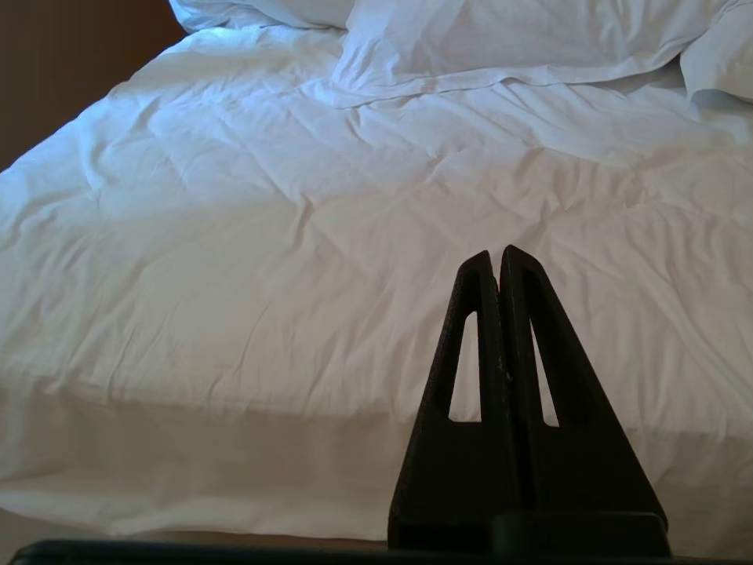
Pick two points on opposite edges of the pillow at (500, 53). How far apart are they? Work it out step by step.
Real size ≈ 62.2 cm
Edge pixels: (343, 53), (677, 53)
Apparent size = 677 - 343 = 334 px
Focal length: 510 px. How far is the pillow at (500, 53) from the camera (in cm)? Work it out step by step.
Depth = focal length * real size / apparent size = 510 * 62.2 / 334 = 95.0 cm
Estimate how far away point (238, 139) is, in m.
0.82
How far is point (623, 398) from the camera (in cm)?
47.9
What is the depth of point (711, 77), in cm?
81.6
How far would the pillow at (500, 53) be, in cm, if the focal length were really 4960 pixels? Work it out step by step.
Depth = focal length * real size / apparent size = 4960 * 62.2 / 334 = 923.7 cm
